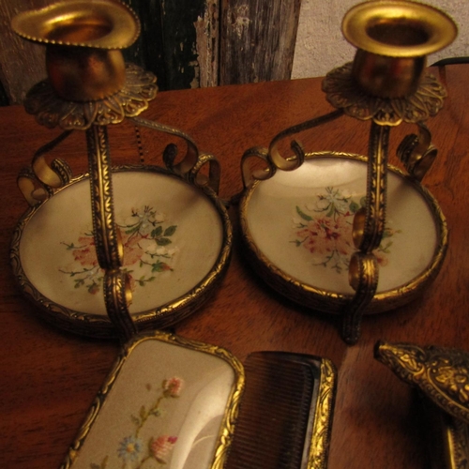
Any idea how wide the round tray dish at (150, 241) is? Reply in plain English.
Somewhere near 10.3 cm.
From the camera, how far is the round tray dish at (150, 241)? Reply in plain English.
39.2 cm or so.
